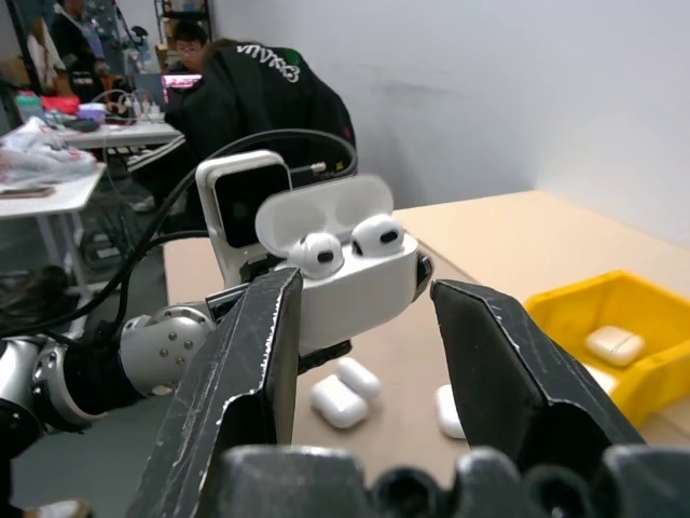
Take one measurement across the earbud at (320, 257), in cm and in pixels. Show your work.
Physical span ≈ 1.4 cm
Endpoints: (302, 239), (335, 272)
Apparent span = √((335 − 302)² + (272 − 239)²) = 47 px
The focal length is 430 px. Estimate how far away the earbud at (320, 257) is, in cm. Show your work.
Distance = focal length × physical span ÷ apparent span = 430 × 1.4 ÷ 47 = 12.8 cm
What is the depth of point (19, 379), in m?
0.27
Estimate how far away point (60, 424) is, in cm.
27.5
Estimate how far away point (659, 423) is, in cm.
33.5
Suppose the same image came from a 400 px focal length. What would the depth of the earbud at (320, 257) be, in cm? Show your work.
Distance = focal length × physical span ÷ apparent span = 400 × 1.4 ÷ 47 = 11.9 cm
